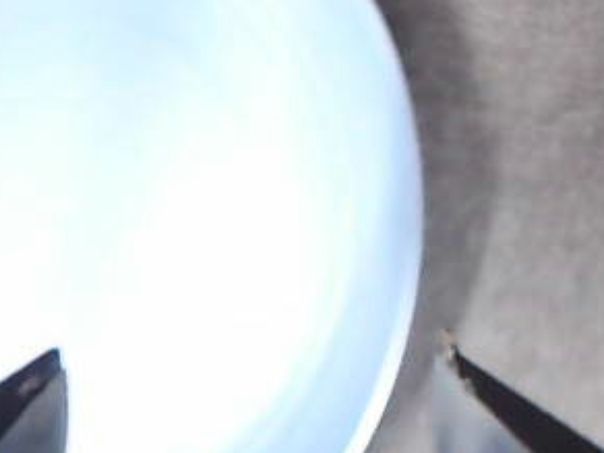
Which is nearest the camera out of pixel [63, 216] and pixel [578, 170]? That's pixel [578, 170].
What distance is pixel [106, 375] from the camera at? The depth is 236 mm.
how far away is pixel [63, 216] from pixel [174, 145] Estimated: 36 mm.
